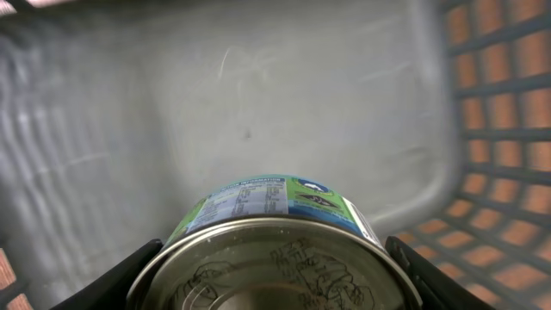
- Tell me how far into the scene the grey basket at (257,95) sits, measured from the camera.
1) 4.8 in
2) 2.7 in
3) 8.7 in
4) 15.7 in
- 3
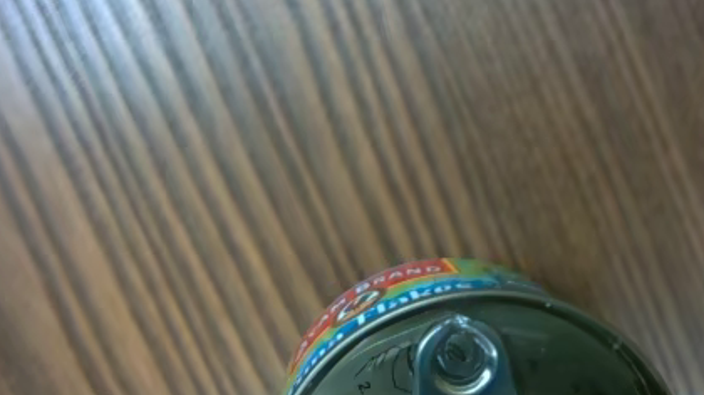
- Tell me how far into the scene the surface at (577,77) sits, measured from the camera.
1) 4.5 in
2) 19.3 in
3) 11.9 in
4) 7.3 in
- 1
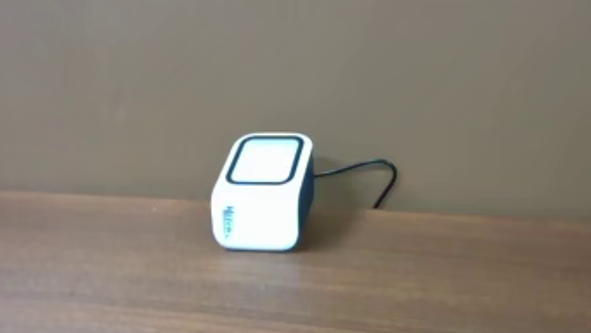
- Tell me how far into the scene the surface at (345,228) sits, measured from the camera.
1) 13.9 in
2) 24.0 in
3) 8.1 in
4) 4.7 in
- 2
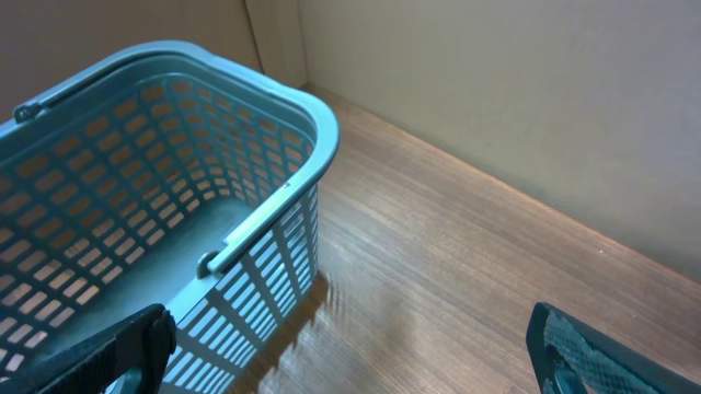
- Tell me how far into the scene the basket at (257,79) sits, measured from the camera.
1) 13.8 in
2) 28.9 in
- 1
